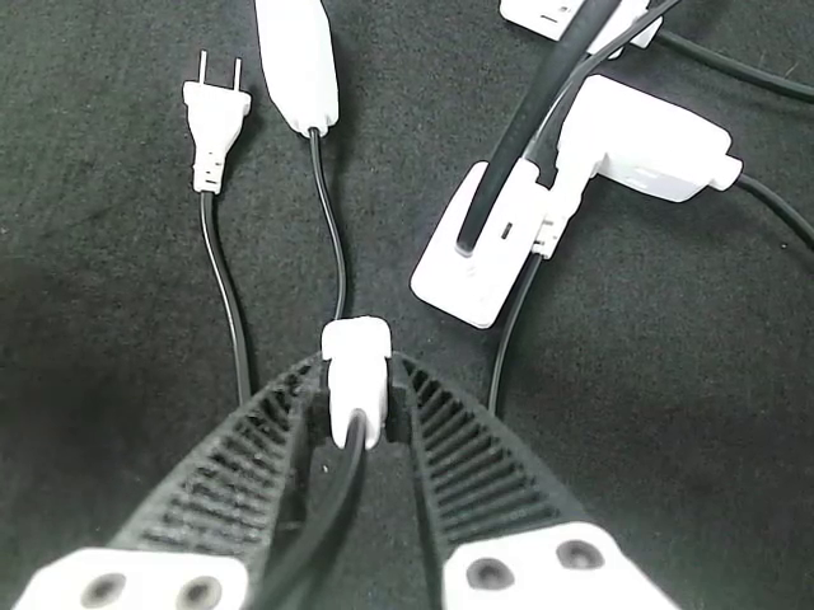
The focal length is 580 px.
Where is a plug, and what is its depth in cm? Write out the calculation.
Location: (355, 350)
Opposite edges: (328, 383), (386, 383)
Apparent size = 386 − 328 = 58 px
Physical size ≈ 1.2 cm
Distance = focal length × physical size ÷ apparent size = 580 × 1.2 ÷ 58 = 12.0 cm
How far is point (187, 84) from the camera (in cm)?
21.9
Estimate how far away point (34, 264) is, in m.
0.219
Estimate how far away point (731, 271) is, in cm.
19.3
